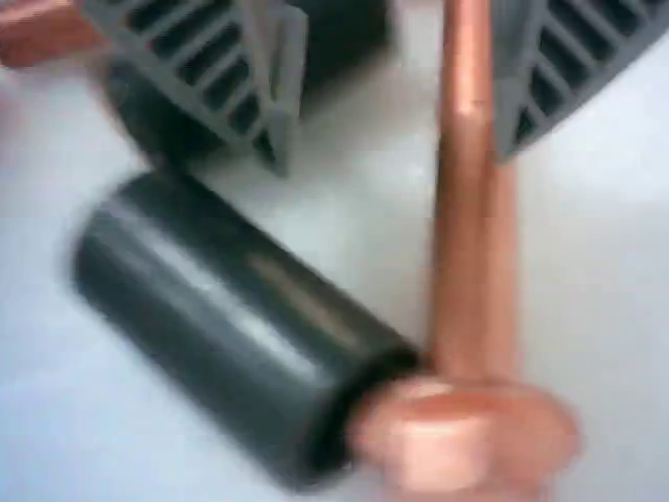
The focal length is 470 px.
Q: Depth of the surface at (424,234) from the viewer?
A: approx. 14.8 cm
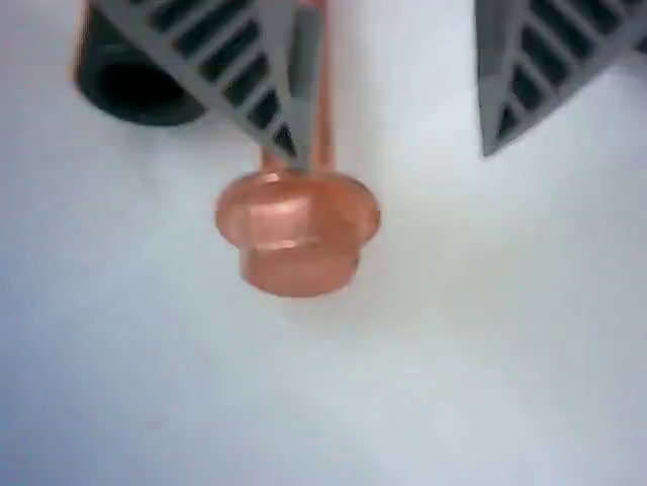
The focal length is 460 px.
Q: Depth of the surface at (277,311) from the viewer?
A: approx. 16.9 cm
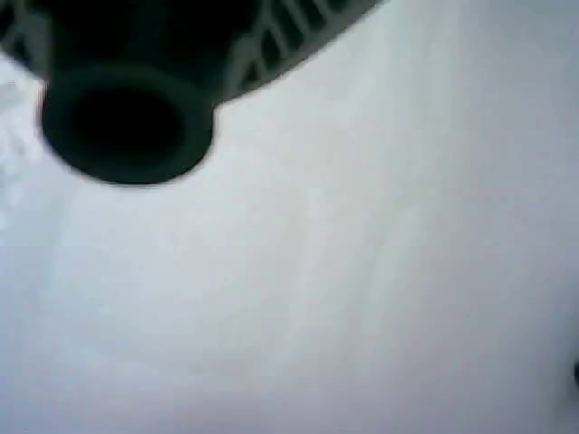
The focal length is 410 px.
Q: Depth of the surface at (299,297) from the viewer?
A: approx. 23.0 cm
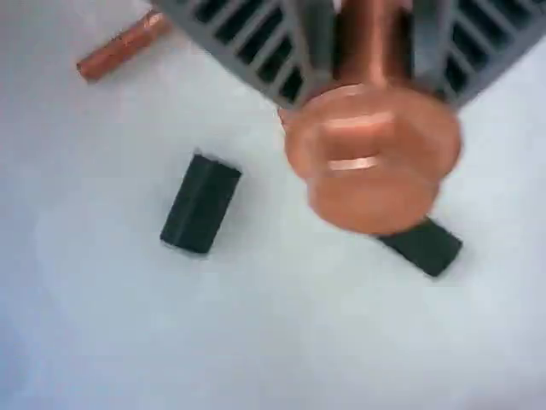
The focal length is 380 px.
Q: Depth of the surface at (180,40) from the viewer?
A: approx. 31.9 cm
